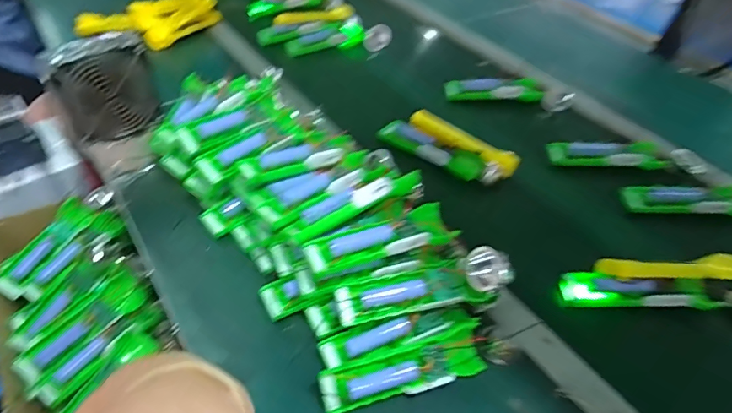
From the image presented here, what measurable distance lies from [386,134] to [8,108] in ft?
2.400

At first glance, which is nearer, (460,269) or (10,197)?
(460,269)

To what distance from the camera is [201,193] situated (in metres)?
0.607

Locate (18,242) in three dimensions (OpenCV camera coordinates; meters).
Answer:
(-0.557, 0.058, 0.734)

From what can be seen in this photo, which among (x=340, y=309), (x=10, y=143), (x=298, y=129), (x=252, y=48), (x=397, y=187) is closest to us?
(x=340, y=309)

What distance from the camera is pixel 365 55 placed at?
3.501 ft

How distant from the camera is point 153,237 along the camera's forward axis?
1.999ft

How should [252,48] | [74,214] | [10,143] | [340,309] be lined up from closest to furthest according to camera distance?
[340,309] → [74,214] → [10,143] → [252,48]

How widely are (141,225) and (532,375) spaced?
516 millimetres

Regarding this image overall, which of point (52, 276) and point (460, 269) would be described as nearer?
point (460, 269)

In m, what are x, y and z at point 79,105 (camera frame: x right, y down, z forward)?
(-0.376, -0.133, 0.607)

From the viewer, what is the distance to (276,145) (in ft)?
2.045

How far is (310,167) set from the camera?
595mm

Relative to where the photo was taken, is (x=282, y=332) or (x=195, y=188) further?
(x=195, y=188)

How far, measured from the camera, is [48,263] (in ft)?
2.251

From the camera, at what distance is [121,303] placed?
641mm

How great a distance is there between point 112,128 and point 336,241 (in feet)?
1.259

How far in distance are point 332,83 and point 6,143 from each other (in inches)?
26.21

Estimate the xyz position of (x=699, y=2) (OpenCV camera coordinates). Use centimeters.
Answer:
(76.0, -46.6, 112.3)

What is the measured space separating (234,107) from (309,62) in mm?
411

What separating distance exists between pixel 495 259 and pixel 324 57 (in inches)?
27.14

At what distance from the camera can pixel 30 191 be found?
948 mm

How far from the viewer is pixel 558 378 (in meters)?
0.503
